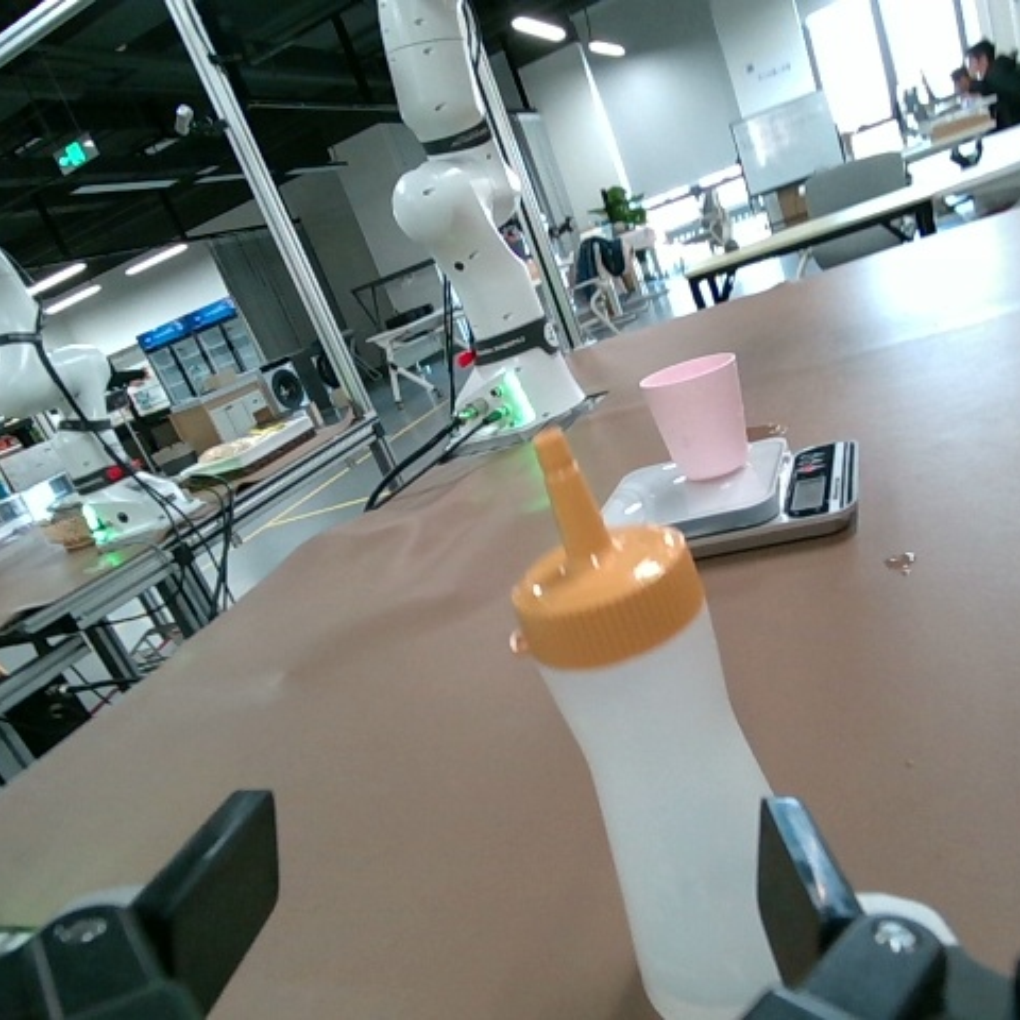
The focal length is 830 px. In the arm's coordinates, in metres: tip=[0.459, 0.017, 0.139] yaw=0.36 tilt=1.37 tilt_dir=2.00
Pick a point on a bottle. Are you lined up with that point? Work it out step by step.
Bottle: at (613, 621)
Going straight down, the gripper lands: below the image
Error right in the image ≈ 0.024 m
Error up in the image ≈ 0.058 m
Image right, in the arm's axes = (cos(yaw), sin(yaw)) = (cos(0.36), sin(0.36)) = (0.936, 0.352)
Image up, in the arm's axes = (-sin(yaw), cos(yaw)) = (-0.352, 0.936)
Move = error right × image right + error up × image up = 0.024 × (0.936, 0.352) + 0.058 × (-0.352, 0.936) = (0.002, 0.063) m
Goal = tip + move = (0.459, 0.017) + (0.002, 0.063) = (0.461, 0.080) m
Length of the move = √(0.002² + 0.063²) = 0.063 m
Lined up (within 0.02 m)? 0.063 ≥ 0.02, so no
